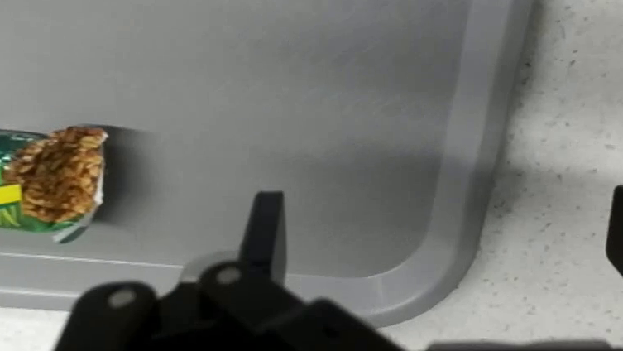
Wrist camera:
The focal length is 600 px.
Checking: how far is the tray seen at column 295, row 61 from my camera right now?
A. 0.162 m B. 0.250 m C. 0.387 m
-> B.
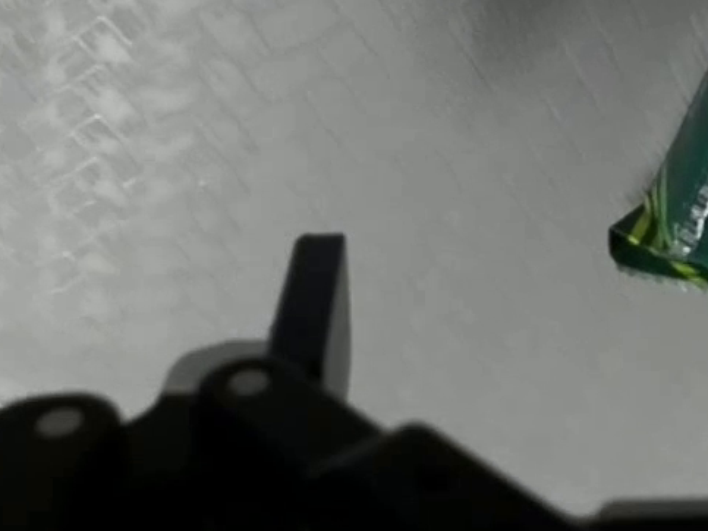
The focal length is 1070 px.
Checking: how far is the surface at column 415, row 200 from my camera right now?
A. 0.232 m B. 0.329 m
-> A.
